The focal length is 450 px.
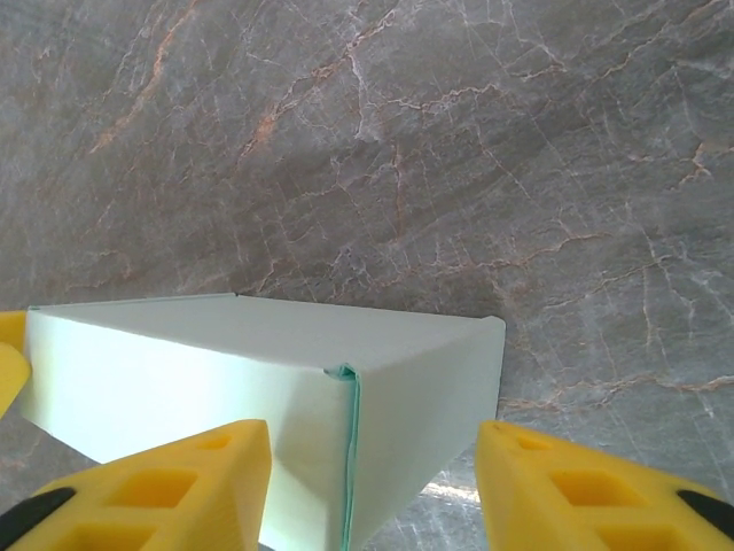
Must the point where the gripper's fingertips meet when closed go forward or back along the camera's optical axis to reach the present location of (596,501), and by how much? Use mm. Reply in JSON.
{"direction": "back", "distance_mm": 21}

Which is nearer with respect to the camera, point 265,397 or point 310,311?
point 265,397

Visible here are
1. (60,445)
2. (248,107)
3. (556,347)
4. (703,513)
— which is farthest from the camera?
(60,445)

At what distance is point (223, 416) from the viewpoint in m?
0.107

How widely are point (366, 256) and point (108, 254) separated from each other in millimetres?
228

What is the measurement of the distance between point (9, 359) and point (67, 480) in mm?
124

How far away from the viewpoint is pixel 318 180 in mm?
221

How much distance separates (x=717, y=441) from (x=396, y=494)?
10.6 centimetres

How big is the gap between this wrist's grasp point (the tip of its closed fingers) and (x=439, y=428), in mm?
40

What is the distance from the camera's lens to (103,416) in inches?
5.49

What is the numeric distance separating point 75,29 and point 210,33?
169mm

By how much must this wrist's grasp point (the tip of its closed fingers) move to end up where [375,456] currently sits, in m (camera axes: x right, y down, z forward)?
(0.000, 0.005, 0.003)

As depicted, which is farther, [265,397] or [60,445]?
[60,445]

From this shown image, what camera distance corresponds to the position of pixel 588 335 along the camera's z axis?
0.157 metres

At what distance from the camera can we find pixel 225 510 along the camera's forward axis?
0.226 feet

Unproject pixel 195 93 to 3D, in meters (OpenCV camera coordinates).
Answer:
(-0.107, -0.108, 0.270)

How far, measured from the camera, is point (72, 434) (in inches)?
5.98

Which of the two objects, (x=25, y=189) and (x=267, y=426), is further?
(x=25, y=189)

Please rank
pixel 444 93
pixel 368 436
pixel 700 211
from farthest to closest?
pixel 444 93 > pixel 700 211 > pixel 368 436

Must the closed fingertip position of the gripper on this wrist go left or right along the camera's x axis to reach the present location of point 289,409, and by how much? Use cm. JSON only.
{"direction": "left", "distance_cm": 1.8}

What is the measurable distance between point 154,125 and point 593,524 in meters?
0.320

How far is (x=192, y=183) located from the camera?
0.274 metres

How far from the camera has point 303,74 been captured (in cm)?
22.5

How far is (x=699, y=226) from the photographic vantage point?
139 millimetres

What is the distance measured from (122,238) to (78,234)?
0.064 metres

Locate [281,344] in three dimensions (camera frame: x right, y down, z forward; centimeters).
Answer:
(-2.3, 1.9, 11.6)

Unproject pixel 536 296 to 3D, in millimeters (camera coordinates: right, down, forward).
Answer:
(61, 9, 167)
